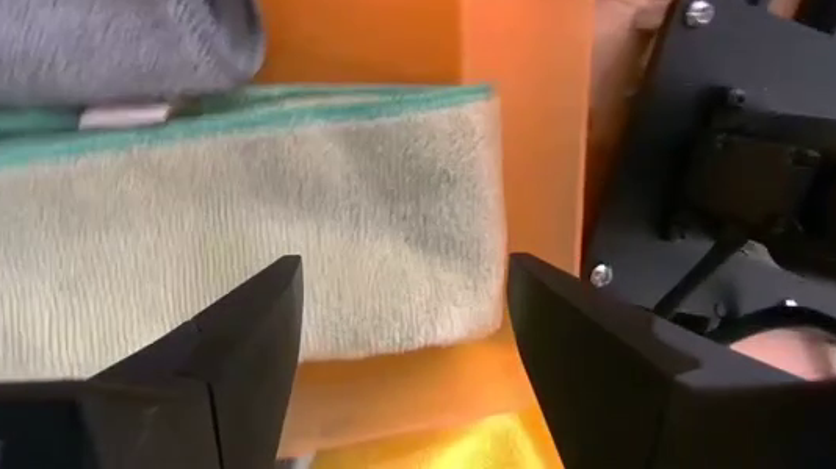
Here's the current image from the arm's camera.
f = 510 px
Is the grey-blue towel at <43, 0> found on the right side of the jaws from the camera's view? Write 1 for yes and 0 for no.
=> 0
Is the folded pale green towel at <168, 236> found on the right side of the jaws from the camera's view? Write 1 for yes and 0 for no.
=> 0
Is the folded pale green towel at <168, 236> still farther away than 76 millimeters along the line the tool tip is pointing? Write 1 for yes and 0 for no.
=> 0
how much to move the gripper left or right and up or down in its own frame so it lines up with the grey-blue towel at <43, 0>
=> Left 9 centimeters and up 6 centimeters.
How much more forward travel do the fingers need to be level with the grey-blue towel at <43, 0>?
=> 4 centimeters.
